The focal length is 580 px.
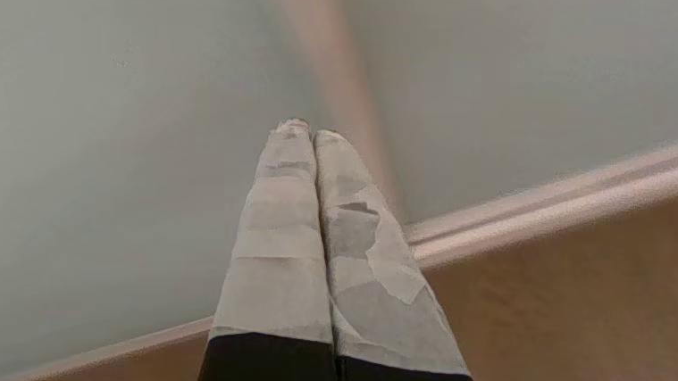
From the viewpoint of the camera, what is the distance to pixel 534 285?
860 mm

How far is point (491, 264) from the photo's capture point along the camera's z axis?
0.87m

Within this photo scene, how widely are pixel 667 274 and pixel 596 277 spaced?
0.09 metres

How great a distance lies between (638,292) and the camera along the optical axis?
84.3 centimetres

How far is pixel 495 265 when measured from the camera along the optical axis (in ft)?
2.86

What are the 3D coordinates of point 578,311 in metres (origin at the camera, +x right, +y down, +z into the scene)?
(0.324, 0.167, 0.844)

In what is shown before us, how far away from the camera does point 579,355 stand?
829mm

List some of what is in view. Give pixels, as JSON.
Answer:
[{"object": "cream vertical frame strip", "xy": [305, 24]}]

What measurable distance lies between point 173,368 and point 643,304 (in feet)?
2.25

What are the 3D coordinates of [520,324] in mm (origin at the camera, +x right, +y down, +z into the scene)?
(248, 187, 848)

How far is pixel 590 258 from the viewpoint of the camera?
862 mm

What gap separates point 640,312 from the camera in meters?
0.83

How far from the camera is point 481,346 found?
84.4 centimetres
